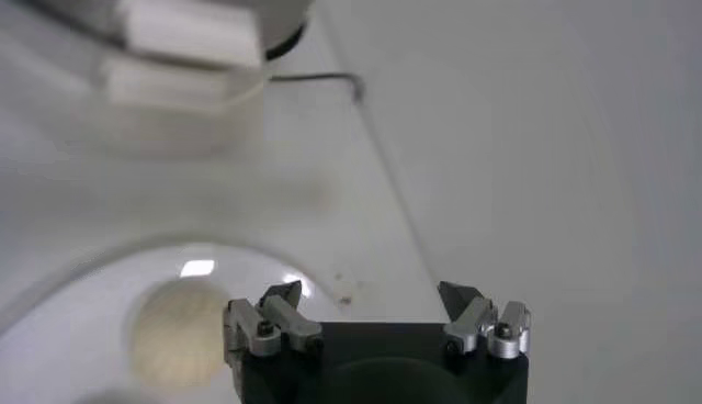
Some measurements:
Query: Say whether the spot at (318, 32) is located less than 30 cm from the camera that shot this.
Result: No.
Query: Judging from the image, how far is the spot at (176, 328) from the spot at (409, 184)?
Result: 32.9 cm.
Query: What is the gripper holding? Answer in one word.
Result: Nothing
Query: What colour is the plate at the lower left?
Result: White
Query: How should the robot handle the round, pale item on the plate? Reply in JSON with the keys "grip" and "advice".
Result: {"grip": "gentle", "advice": "Close the jaws slowly around its sides and avoid squashing it or hitting the plate."}
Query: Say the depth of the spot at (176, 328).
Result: 30.3 cm.
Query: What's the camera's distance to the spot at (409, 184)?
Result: 50.0 cm.
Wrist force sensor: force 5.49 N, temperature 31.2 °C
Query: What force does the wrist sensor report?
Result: 5.49 N
